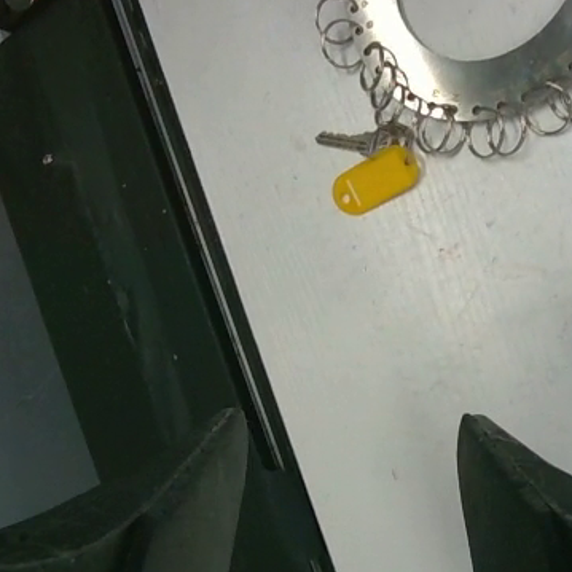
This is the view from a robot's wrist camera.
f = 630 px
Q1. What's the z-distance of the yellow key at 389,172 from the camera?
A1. It's about 30.7 centimetres away.

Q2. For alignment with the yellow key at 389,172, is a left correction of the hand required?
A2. No.

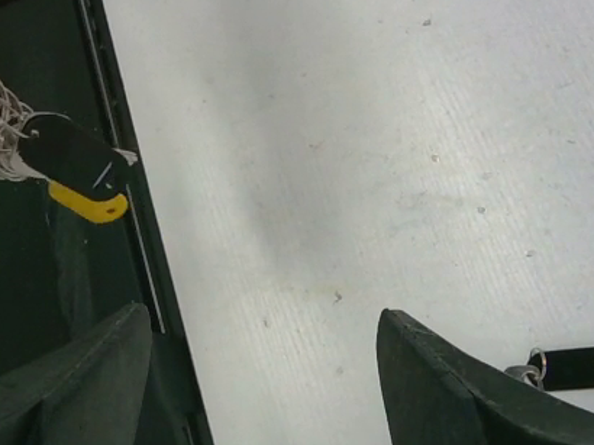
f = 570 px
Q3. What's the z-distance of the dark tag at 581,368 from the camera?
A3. It's about 30.8 centimetres away.

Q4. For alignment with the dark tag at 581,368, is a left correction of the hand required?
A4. No.

